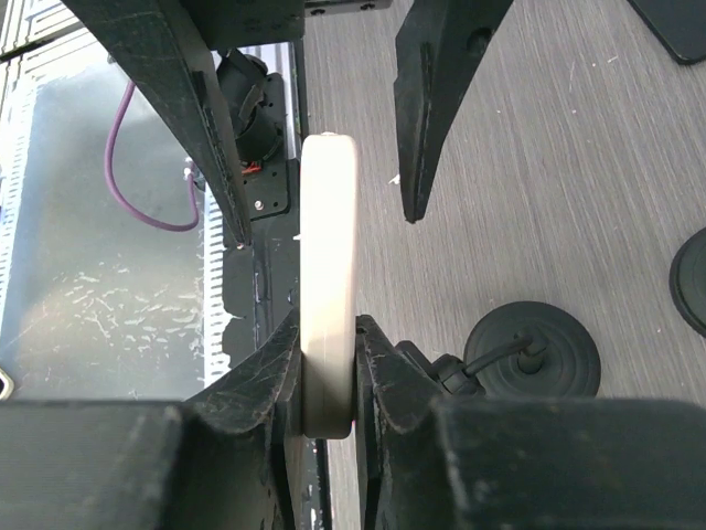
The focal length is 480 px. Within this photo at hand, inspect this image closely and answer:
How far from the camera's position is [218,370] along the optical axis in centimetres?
52.2

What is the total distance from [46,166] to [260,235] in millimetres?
419

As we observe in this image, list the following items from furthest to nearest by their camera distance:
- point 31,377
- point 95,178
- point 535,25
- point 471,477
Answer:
point 95,178, point 31,377, point 535,25, point 471,477

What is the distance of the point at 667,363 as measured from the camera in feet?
1.298

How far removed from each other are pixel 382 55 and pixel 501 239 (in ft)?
0.910

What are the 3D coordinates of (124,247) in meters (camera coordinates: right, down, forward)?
(-0.303, -0.023, 0.621)

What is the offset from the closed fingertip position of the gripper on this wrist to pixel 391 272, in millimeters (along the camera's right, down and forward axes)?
(46, -10, 346)

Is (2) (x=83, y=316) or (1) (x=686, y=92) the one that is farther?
(2) (x=83, y=316)

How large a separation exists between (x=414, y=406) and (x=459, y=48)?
11.3 centimetres

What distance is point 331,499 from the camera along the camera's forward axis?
448mm

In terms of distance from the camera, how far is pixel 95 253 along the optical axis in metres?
0.635

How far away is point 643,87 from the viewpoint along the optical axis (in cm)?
46.7

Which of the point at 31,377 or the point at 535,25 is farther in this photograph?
the point at 31,377

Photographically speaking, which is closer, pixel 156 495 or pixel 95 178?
pixel 156 495

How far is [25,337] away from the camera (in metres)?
0.631

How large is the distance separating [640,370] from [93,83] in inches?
32.58

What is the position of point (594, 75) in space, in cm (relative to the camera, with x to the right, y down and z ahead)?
(24.4, -19.2, 48.7)

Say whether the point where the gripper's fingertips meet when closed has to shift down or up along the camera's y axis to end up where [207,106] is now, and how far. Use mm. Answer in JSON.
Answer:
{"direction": "up", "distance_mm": 66}

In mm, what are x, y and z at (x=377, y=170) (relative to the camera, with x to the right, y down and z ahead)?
(27, -106, 536)

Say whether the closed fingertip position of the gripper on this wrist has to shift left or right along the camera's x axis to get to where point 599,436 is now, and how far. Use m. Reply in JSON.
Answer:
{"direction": "right", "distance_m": 0.024}

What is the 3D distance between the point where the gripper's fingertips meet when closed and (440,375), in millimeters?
145

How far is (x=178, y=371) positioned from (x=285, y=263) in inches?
6.86

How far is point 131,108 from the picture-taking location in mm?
696

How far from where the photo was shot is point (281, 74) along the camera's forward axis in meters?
0.621

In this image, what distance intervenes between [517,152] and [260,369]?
0.457 meters

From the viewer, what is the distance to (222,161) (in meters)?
0.161

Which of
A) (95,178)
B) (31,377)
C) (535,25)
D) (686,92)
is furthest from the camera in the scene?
(95,178)
